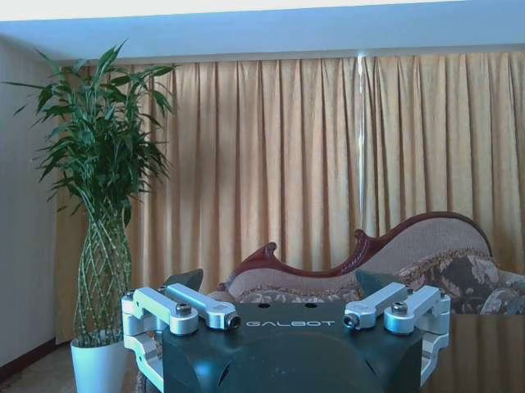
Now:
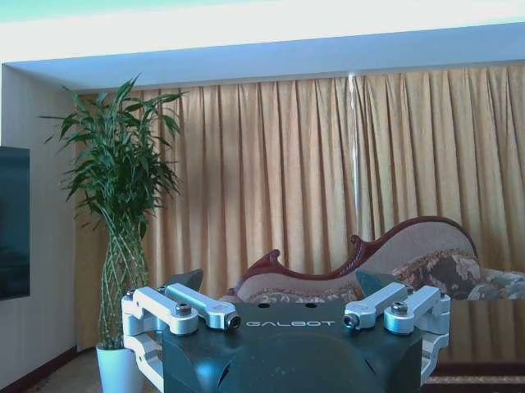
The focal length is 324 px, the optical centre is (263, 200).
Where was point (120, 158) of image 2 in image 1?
[101, 135]
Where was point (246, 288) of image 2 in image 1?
[238, 284]
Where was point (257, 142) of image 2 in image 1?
[256, 126]
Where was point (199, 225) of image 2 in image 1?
[190, 213]
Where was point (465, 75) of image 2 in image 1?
[484, 60]
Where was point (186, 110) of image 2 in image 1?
[180, 87]
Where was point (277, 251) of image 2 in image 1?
[273, 244]
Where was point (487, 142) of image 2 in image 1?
[505, 134]
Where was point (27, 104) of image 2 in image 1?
[0, 72]
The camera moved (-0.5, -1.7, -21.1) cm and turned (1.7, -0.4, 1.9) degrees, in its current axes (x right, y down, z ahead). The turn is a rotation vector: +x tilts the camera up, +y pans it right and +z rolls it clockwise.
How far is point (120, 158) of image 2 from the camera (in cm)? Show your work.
In image 1: (101, 135)
Lens distortion: small
With the camera's turn undone = (101, 135) rotated by (-1.7, 0.4, -1.9) degrees = (103, 150)
Disparity in x = 103 - 120 = -17 px
Pixels from centre = 103 - 263 = -160 px
Depth = (focal length * move right - pixels from centre * move ahead) / disparity = (324 * (-0.5) - (-160) * (-21.1)) / (-17) = (-162 - 3376) / (-17) = -3538 / (-17) = 208.1 cm
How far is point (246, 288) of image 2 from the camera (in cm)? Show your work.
In image 1: (238, 284)
Lens distortion: small
With the camera's turn undone = (238, 284) rotated by (-1.7, 0.4, -1.9) degrees = (243, 295)
Disparity in y = 295 - 288 = 7 px, too small to triangulate
Estimated depth ≈ 217.7 cm
